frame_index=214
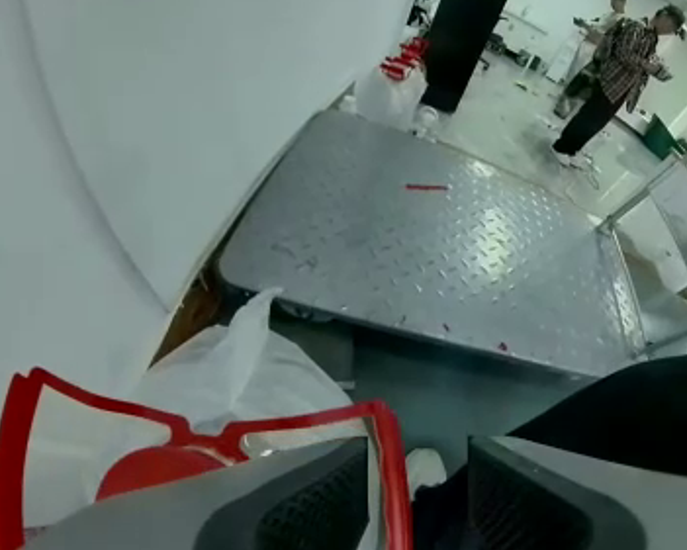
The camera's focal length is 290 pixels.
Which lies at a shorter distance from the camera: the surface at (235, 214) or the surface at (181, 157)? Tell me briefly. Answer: The nearer one is the surface at (181, 157).
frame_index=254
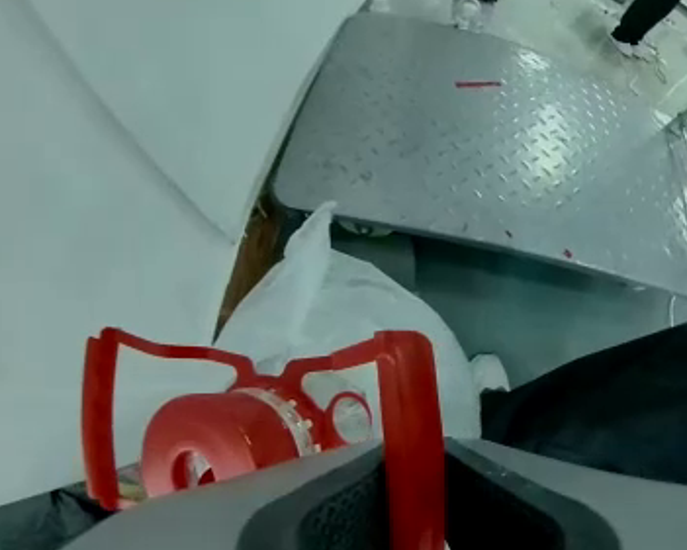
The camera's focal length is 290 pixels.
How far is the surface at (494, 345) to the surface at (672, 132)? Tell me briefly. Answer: My estimate is 0.921 m.
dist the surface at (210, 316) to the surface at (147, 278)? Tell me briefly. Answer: About 0.156 m.
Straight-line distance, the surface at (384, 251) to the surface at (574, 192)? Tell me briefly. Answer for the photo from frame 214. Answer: I'd say 2.238 m.
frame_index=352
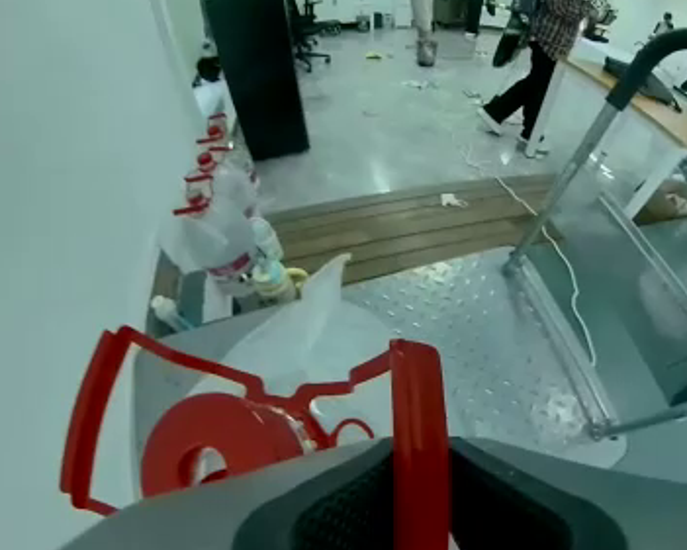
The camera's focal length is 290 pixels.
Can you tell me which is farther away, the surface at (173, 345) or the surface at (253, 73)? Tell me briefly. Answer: The surface at (253, 73) is more distant.
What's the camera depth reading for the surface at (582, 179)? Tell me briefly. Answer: Somewhere near 0.427 m.
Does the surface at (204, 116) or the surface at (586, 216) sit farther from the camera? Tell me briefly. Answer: It would be the surface at (204, 116).
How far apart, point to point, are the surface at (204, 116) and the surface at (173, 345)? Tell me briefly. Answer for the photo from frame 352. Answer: That's roughly 1.442 m.
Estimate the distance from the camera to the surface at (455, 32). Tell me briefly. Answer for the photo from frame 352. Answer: Estimated at 4.446 m.
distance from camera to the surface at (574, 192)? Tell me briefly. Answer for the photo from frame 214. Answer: About 1.875 m.
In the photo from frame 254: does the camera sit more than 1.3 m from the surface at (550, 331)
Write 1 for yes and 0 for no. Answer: 0
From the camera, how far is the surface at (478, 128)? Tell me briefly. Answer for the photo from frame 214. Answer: Estimated at 2.118 m.
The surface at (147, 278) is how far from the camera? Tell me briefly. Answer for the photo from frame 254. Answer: 0.399 m.
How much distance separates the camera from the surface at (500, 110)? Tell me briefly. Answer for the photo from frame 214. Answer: 2.496 m.
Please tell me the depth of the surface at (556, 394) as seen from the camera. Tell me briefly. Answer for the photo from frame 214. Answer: The depth is 0.649 m.
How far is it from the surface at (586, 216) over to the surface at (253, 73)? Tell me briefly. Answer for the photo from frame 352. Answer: About 1.862 m, straight-line.
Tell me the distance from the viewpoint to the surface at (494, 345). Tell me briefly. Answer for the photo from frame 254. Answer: It's 0.606 m away.
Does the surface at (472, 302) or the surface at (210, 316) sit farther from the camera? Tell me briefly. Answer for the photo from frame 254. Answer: The surface at (472, 302) is more distant.
